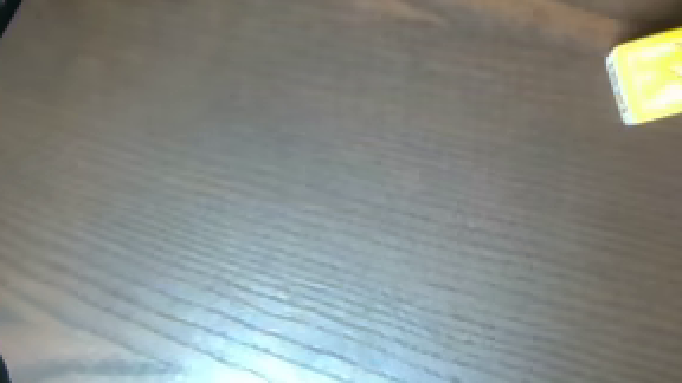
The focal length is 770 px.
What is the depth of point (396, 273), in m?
0.332
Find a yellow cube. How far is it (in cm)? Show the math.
Location: (657, 72)
Edge pixels: (648, 39), (669, 114)
Apparent size = √((669 - 648)² + (114 - 39)²) = 78 px
True size ≈ 2.9 cm
Depth = focal length · true size / apparent size = 770 · 2.9 / 78 = 28.6 cm
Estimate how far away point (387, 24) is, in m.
0.339
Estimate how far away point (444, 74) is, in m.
0.333
